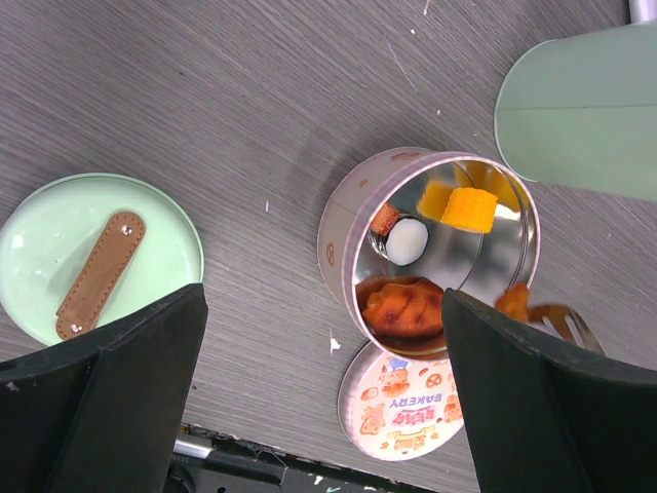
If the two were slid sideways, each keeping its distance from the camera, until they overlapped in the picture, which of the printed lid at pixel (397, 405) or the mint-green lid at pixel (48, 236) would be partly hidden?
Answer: The printed lid.
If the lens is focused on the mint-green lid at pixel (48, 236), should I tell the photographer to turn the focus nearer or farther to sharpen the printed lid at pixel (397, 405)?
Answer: Farther.
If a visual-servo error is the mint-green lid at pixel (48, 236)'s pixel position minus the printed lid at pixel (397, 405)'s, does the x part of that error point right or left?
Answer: Left.
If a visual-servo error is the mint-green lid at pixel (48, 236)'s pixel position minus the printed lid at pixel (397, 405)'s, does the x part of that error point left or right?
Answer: Left.
